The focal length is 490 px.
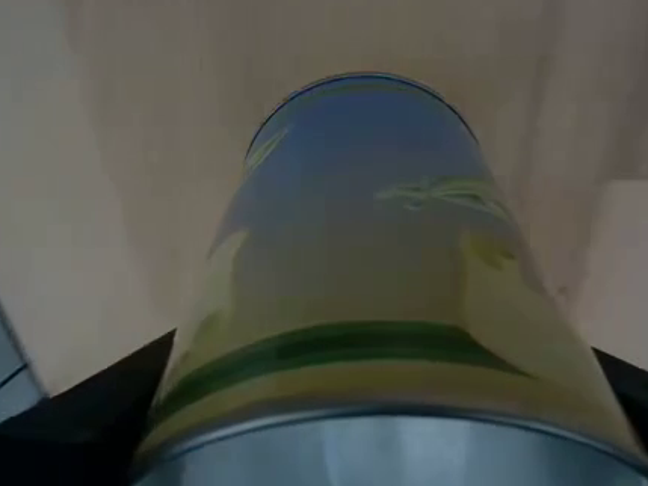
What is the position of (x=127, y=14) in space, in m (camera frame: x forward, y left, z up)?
(0.139, 0.055, 0.064)

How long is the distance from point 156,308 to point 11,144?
76 mm

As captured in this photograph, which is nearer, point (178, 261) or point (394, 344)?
point (394, 344)

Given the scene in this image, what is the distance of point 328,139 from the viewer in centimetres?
9.9

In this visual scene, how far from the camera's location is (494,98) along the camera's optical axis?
0.179m

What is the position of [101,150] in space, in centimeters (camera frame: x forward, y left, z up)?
(16.1, 7.3, 3.0)

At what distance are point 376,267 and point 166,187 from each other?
11.5 centimetres

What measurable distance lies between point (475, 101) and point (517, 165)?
3.1 cm

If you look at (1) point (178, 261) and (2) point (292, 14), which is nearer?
(2) point (292, 14)

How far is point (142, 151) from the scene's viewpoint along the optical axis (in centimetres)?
15.9

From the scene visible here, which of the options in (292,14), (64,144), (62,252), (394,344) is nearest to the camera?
(394,344)

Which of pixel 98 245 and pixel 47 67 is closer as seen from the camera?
pixel 47 67

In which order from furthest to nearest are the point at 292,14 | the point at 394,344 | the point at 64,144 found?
1. the point at 64,144
2. the point at 292,14
3. the point at 394,344

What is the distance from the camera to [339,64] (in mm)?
139

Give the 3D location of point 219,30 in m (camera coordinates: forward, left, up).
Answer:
(0.137, 0.029, 0.059)

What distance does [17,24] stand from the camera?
0.145m

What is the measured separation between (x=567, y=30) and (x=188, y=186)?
0.137 m

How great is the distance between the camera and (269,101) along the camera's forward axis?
0.477ft

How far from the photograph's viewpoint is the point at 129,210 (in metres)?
0.171

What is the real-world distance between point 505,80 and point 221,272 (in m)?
0.140

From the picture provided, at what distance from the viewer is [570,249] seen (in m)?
0.204

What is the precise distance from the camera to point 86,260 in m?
0.186

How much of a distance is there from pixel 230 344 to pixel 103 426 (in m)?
0.018
